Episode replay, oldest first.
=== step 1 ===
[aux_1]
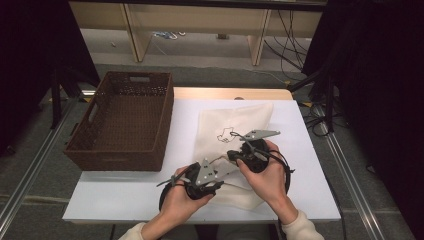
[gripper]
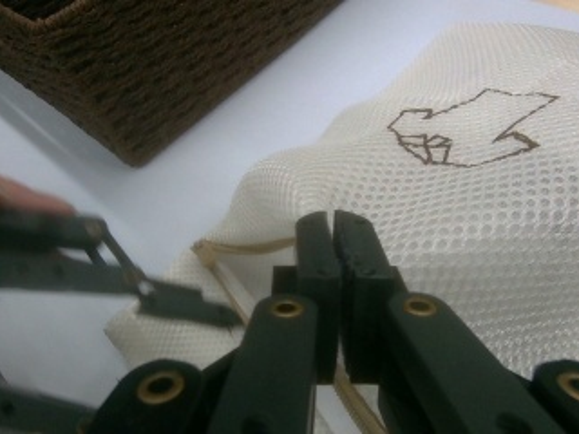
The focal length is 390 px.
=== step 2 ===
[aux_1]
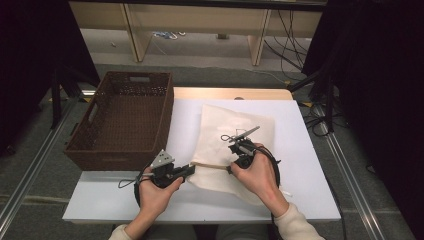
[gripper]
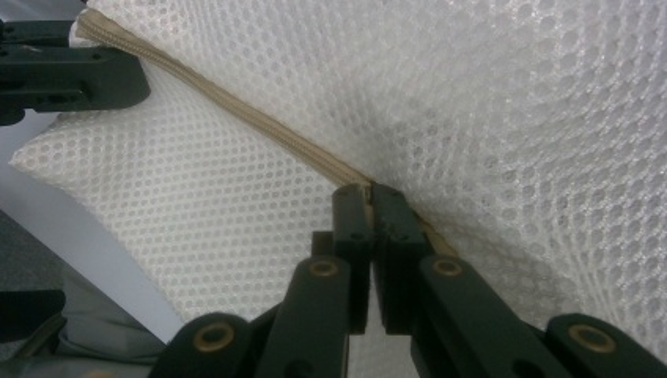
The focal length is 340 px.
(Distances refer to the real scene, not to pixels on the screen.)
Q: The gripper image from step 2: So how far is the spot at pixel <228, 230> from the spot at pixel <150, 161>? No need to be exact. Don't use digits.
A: Forty-five millimetres
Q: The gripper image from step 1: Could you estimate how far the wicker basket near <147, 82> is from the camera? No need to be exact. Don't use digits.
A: Two hundred eighty-two millimetres
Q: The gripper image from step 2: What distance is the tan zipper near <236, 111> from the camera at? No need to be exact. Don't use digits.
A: One hundred twenty-nine millimetres
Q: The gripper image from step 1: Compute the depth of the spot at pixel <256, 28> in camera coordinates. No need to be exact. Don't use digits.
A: Three hundred thirty millimetres
